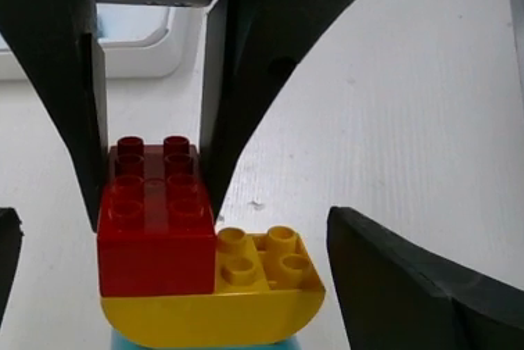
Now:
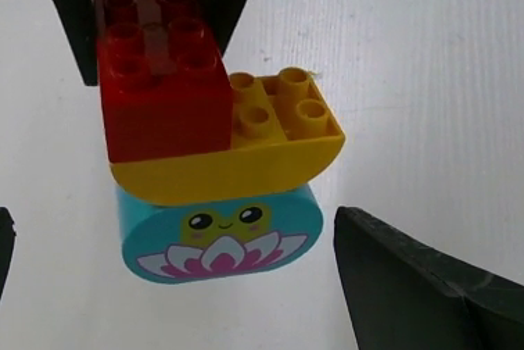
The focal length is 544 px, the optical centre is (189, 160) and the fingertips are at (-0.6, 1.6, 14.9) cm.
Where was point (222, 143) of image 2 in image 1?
[207, 287]
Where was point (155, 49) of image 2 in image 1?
[155, 199]
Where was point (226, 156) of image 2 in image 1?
[210, 299]
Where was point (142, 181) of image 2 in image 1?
[129, 318]
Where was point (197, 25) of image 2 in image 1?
[192, 181]
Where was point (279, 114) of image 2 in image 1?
[265, 266]
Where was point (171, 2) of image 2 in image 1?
[173, 161]
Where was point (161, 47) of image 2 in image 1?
[160, 198]
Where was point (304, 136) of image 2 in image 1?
[286, 287]
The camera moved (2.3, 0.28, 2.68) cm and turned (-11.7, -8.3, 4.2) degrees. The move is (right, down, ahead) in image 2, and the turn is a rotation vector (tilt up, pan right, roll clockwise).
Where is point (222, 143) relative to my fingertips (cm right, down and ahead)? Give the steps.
In image 1: (207, 287)
Lens distortion: small
Corrected for the turn = (207, 287) rotated by (11.7, 8.3, -4.2) degrees = (291, 170)
Disparity in x = 291 − 222 = 69 px
Pixels from centre = 291 − 189 = 102 px
Depth = (focal length × move right − pixels from centre × move ahead) / disparity = (544 × 2.3 − 102 × 2.68) / 69 = (1251.2 − 273.36) / 69 = 977.84 / 69 = 14.2 cm
Right of the camera = (x − centre x) × depth / focal length = (222 − 189) × 14.2 / 544 = 0.9 cm
Down from the camera = (y − centre y) × depth / focal length = (143 − 160) × 14.2 / 544 = -0.4 cm
Offset = (right, down, depth) − fingertips = (0.9, -0.4, 14.2) − (-0.6, 1.6, 14.9) = (1.5, -2.0, -0.7) cm
Is that point where the fingertips would close? no
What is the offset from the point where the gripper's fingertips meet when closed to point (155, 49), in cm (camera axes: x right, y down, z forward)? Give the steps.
In image 1: (155, 199)
Lens distortion: small
Corrected for the turn = (155, 199) rotated by (11.7, 8.3, -4.2) degrees = (233, 87)
Disparity in x = 233 − 155 = 78 px
Pixels from centre = 233 − 189 = 44 px
Depth = (focal length × move right − pixels from centre × move ahead) / disparity = (544 × 2.3 − 44 × 2.68) / 78 = (1251.2 − 117.92) / 78 = 1133.28 / 78 = 14.5 cm
Right of the camera = (x − centre x) × depth / focal length = (155 − 189) × 14.5 / 544 = -0.9 cm
Down from the camera = (y − centre y) × depth / focal length = (49 − 160) × 14.5 / 544 = -3.0 cm
Offset = (right, down, depth) − fingertips = (-0.9, -3.0, 14.5) − (-0.6, 1.6, 14.9) = (-0.3, -4.6, -0.4) cm
Is that point where the fingertips would close? no
